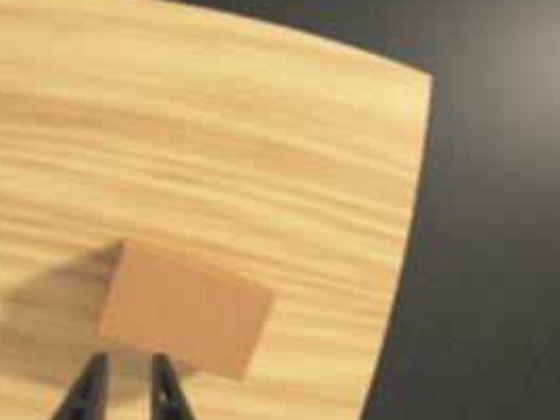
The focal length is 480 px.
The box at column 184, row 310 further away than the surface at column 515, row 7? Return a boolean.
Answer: false
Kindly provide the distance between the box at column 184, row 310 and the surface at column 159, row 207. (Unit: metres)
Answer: 0.060 m
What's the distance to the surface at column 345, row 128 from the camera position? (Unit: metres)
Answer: 0.263 m
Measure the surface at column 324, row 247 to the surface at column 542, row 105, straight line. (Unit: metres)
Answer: 0.195 m
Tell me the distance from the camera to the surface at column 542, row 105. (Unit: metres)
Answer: 0.303 m
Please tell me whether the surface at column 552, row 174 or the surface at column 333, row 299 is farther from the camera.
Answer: the surface at column 552, row 174
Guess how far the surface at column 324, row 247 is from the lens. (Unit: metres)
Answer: 0.261 m
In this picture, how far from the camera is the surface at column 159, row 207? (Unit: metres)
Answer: 0.238 m
